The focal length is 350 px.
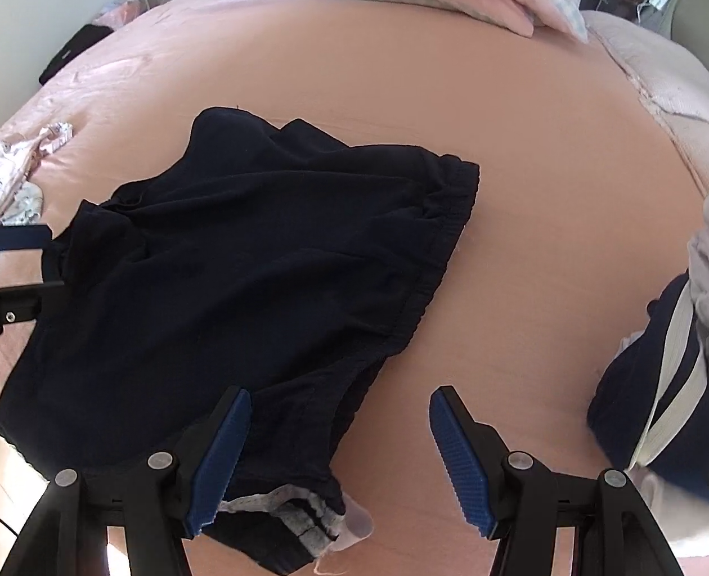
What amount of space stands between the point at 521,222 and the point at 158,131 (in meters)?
0.395

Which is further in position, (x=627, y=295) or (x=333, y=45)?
(x=333, y=45)

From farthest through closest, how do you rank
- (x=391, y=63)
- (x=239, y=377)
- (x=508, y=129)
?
1. (x=391, y=63)
2. (x=508, y=129)
3. (x=239, y=377)

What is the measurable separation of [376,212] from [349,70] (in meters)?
0.265

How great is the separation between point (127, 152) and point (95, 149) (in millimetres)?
79

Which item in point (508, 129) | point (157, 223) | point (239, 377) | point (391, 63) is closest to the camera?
point (239, 377)

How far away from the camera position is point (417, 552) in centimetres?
14.1

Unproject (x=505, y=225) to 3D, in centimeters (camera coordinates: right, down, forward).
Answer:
(11.3, -4.7, 24.3)

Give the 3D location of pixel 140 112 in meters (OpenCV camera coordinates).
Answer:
(-0.292, -0.245, 0.369)

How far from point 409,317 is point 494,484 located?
0.420ft

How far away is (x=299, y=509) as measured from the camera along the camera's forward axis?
12.8cm

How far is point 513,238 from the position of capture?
0.777ft

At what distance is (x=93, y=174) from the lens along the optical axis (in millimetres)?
310

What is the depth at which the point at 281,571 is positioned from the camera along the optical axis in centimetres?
11.6

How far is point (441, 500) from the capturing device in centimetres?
15.5

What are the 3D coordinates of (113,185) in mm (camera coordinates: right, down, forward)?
(-254, -112, 294)

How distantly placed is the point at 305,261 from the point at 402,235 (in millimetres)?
60

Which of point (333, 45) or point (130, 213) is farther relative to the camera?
point (333, 45)

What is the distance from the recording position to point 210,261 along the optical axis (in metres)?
0.210

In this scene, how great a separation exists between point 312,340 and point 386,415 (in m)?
0.058

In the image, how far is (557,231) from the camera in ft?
0.786

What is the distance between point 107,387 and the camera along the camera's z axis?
171 millimetres

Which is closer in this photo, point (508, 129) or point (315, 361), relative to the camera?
point (315, 361)
